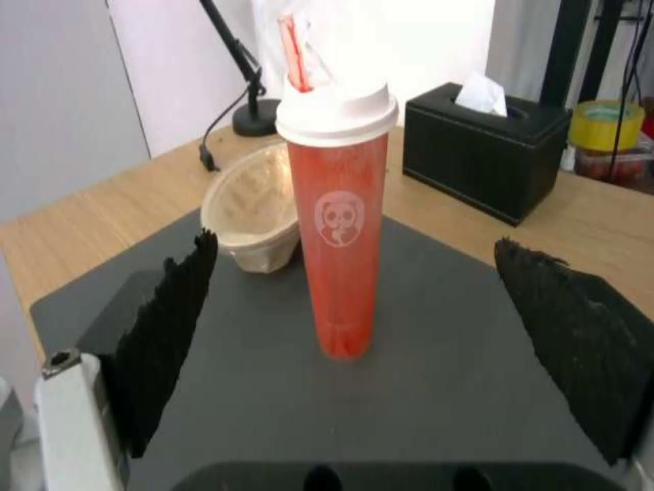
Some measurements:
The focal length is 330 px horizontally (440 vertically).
In this photo, does the bowl seen at (x=253, y=205) lie less than 850 millimetres from the point the shot was taken from?
yep
Camera distance of the spot at pixel (x=209, y=361) (mm)? Number only.
327
What's the range from the camera to the spot at pixel (x=165, y=372) (mm)? Number only.
83
Which one is deeper in the image, the cup seen at (x=338, y=238) or the spot at pixel (x=30, y=280)?
spot at pixel (x=30, y=280)
distance from camera to the spot at pixel (x=334, y=115) (mm)? Number only.
208
